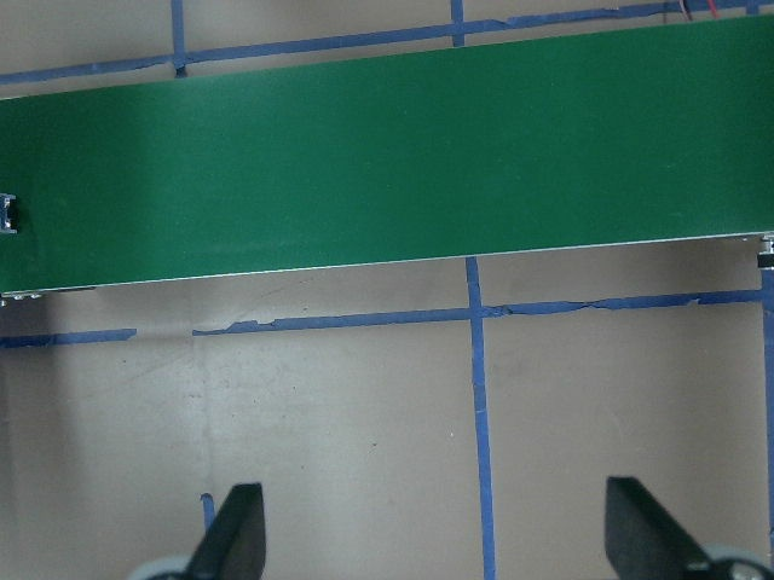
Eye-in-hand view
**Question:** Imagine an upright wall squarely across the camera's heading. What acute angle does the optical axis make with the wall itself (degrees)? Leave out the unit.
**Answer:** 5

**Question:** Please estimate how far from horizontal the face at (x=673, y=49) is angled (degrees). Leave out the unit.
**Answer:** 2

